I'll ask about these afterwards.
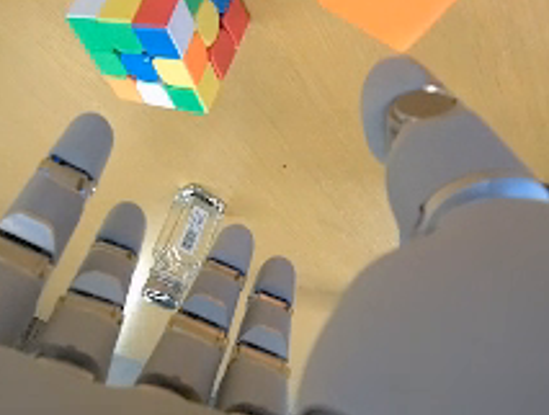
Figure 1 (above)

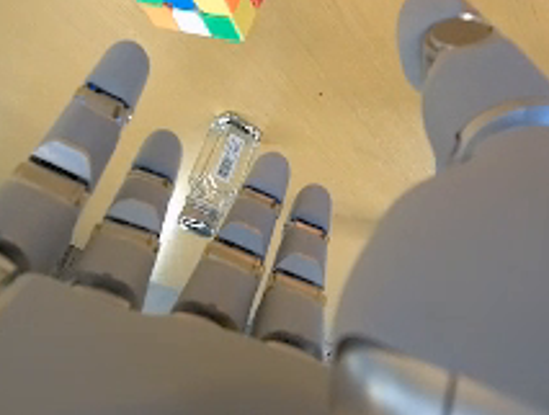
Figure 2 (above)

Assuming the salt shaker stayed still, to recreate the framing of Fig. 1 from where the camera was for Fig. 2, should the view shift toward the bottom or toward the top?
toward the top
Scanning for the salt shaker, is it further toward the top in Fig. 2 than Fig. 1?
yes
